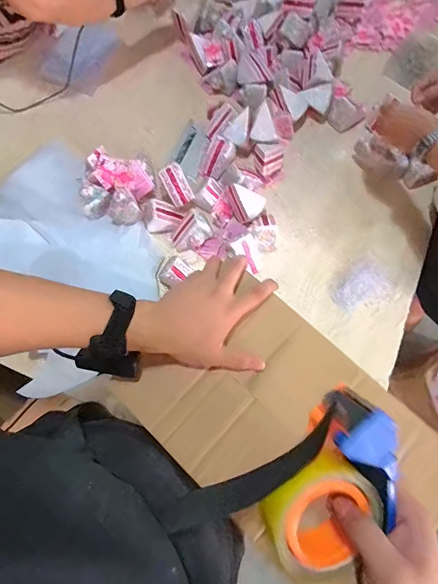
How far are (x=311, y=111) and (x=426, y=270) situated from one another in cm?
47.5

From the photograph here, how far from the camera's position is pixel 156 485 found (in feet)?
1.199

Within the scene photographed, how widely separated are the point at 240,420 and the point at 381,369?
449mm

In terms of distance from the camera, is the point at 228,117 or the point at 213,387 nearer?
the point at 213,387

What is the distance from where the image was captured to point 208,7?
0.984 meters

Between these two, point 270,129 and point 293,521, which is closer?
point 293,521

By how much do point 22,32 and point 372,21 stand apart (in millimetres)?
909

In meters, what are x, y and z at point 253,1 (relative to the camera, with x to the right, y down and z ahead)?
(0.094, -0.786, 1.004)

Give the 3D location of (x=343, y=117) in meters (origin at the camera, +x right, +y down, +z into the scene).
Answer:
(0.310, -0.437, 0.926)

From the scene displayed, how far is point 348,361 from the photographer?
0.456m

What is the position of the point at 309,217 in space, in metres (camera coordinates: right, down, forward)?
(0.211, -0.174, 0.868)

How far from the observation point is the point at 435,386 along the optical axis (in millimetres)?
1197

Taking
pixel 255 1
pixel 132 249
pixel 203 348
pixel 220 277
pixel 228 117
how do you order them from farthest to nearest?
pixel 255 1 > pixel 228 117 > pixel 132 249 > pixel 220 277 > pixel 203 348

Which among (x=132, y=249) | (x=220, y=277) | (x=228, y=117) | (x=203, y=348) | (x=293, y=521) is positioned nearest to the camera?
(x=293, y=521)

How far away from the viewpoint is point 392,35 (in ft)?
3.295

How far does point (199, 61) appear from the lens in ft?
3.105

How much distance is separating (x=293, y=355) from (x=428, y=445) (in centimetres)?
18.0

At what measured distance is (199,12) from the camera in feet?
3.211

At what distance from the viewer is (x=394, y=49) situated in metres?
1.003

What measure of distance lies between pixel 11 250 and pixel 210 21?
0.777 metres

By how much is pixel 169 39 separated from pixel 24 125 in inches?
18.53

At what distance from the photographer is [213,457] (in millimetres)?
427

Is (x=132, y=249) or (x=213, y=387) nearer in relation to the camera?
(x=213, y=387)
